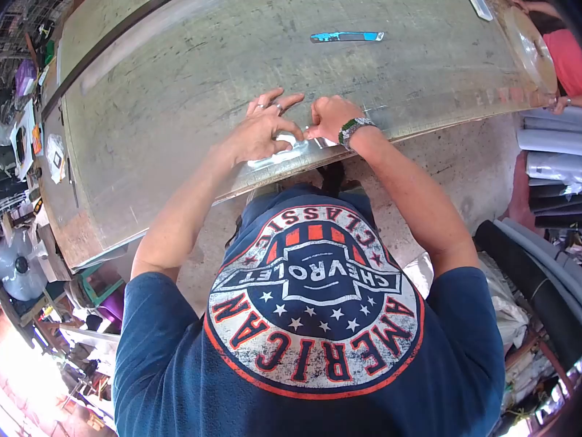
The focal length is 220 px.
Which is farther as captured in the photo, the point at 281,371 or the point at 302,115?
the point at 302,115

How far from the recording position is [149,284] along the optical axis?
240 mm

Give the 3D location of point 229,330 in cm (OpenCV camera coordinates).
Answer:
(-5.5, 10.2, 17.8)

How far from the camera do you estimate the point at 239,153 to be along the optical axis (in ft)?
1.11

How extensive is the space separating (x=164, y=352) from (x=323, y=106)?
0.41 meters

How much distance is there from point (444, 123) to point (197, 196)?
0.54 metres

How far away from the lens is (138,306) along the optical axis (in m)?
0.21

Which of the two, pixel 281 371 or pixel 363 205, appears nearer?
pixel 281 371

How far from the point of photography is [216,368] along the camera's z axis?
0.14 m

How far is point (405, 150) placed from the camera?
119.4 centimetres

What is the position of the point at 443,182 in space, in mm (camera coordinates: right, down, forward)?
(1032, -234, 1238)

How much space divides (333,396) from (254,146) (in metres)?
0.35

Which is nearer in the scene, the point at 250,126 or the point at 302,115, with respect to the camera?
the point at 250,126

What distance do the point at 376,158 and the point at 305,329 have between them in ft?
0.80

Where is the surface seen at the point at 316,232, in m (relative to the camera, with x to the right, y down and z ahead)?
(0.032, 0.018, 0.279)

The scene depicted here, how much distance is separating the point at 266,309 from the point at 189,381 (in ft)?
0.33

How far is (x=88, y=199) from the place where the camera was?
0.45m

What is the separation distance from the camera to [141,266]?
0.27 metres

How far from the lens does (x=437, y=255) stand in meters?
0.28

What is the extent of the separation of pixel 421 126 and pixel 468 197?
1.26 metres

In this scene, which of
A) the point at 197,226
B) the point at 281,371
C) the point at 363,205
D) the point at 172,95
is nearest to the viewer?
the point at 281,371

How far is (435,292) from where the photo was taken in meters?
0.24

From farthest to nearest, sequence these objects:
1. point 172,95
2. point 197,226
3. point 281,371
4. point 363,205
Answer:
point 363,205, point 172,95, point 197,226, point 281,371
